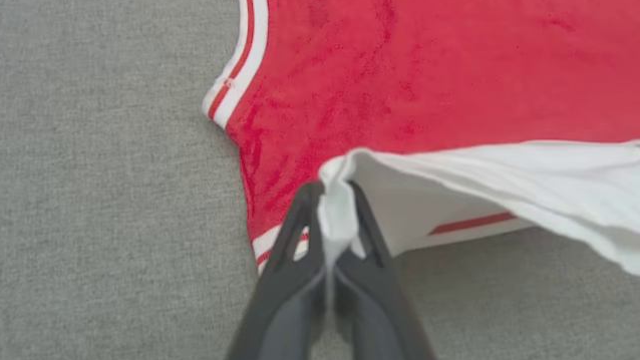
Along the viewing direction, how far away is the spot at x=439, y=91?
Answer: 23.8 centimeters
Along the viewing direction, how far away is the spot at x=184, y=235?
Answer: 19.6 centimeters
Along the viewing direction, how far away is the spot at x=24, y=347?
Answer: 17.1 centimeters
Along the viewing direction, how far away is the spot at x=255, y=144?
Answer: 21.2 centimeters
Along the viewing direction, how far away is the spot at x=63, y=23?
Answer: 24.0 centimeters
